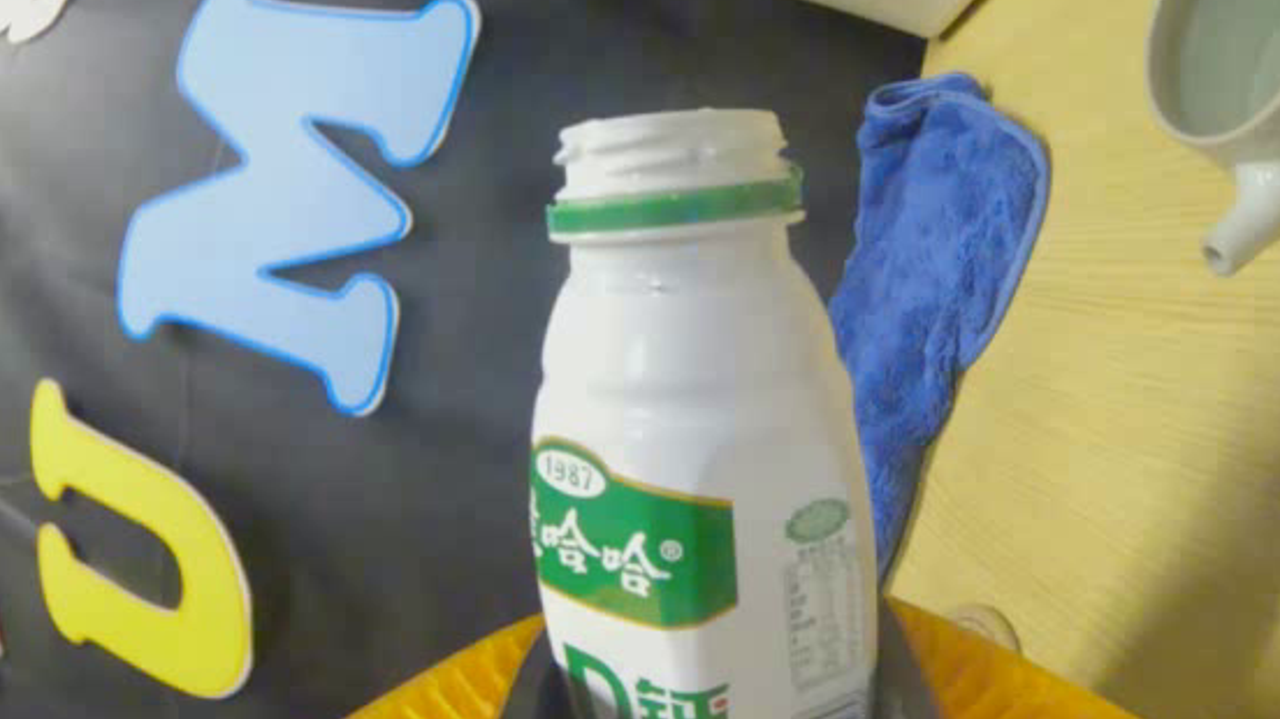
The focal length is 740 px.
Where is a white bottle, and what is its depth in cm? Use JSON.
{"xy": [699, 511], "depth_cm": 9.6}
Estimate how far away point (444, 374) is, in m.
0.548
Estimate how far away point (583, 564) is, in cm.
10.3
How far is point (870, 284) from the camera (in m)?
0.535
